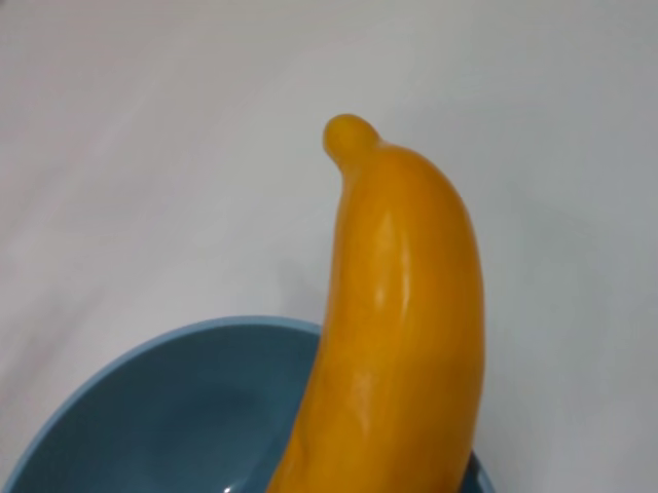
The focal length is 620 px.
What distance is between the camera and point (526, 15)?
40.8 centimetres

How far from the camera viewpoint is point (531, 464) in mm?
261

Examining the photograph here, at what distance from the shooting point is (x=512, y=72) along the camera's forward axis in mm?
384

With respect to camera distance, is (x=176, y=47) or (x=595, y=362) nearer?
(x=595, y=362)

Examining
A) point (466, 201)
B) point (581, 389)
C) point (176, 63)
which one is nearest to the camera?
point (581, 389)

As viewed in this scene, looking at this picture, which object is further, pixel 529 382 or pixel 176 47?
pixel 176 47

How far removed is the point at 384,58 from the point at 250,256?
17.1 centimetres

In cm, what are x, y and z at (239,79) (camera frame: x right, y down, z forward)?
(-7.1, -12.4, 46.1)

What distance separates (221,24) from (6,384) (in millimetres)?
314

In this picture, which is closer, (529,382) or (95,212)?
(529,382)

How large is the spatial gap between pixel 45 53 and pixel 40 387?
1.115 feet

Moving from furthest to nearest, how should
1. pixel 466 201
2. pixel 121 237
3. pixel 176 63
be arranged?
1. pixel 176 63
2. pixel 121 237
3. pixel 466 201

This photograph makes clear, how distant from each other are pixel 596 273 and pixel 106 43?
1.464 ft

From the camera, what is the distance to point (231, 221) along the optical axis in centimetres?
38.2

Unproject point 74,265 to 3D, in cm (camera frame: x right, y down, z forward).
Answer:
(-16.7, 1.1, 40.1)

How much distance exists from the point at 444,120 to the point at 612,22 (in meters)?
0.118

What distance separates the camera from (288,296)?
0.340m

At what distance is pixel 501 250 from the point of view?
0.317 m

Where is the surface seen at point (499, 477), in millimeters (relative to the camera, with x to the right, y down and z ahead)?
(68, 96, 262)

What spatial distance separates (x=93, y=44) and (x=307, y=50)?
0.215 metres

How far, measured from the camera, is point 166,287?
0.369 m

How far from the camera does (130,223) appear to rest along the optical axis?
0.408 m

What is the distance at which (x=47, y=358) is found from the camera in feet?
1.199
